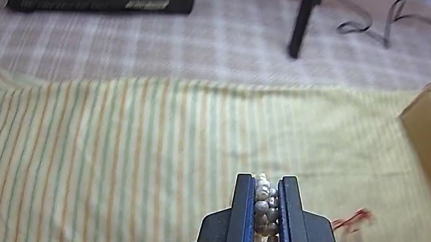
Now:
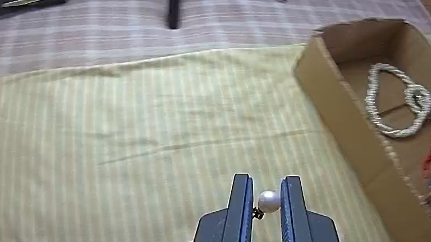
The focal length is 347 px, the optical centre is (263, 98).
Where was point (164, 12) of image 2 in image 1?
[287, 42]
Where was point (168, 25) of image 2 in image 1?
[290, 55]
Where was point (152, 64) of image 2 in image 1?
[283, 92]
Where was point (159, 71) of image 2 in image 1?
[288, 100]
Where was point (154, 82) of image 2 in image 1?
[284, 109]
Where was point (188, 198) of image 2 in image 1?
hidden
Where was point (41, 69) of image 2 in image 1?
[171, 78]
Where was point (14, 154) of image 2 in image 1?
[142, 161]
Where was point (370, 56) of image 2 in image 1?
out of view
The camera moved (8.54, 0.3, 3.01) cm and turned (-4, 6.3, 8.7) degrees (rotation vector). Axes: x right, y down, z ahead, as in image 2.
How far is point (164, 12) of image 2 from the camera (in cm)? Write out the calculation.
Same point in image 1: (287, 42)
Lens distortion: too large to triangulate
Depth ≈ 38.8 cm
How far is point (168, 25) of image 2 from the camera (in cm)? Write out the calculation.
Same point in image 1: (290, 55)
Lens distortion: too large to triangulate
Depth ≈ 37.8 cm
